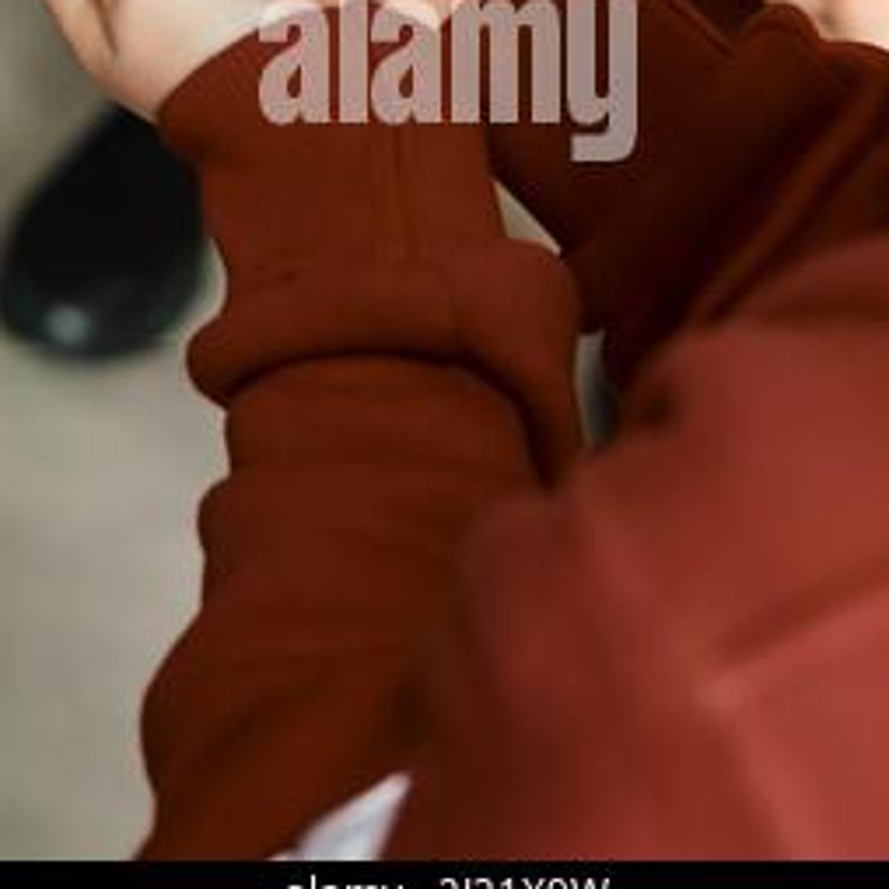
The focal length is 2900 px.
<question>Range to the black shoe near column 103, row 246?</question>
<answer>approx. 133cm</answer>
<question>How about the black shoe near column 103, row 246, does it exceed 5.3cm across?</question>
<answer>yes</answer>
